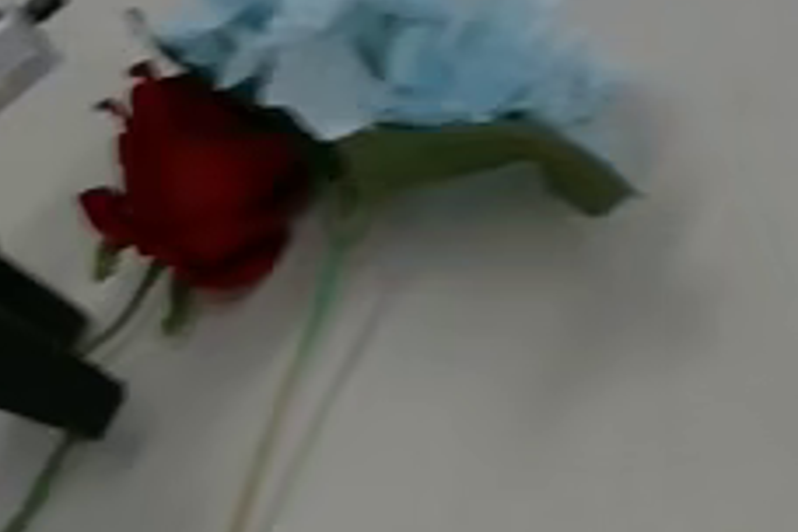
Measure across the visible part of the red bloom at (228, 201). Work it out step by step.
Physical size ≈ 6.8 cm
Edge pixels: (121, 145), (288, 233)
Size in the image = √((288 − 121)² + (233 − 145)²) = 189 px
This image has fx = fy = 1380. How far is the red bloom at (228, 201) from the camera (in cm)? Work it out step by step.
Distance = focal length × physical size / size in the image = 1380 × 6.8 / 189 = 49.7 cm
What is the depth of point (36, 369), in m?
0.47
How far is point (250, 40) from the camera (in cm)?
43.6
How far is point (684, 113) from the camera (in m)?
0.45
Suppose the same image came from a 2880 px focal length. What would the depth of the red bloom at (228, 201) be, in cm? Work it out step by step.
Distance = focal length × physical size / size in the image = 2880 × 6.8 / 189 = 103.6 cm
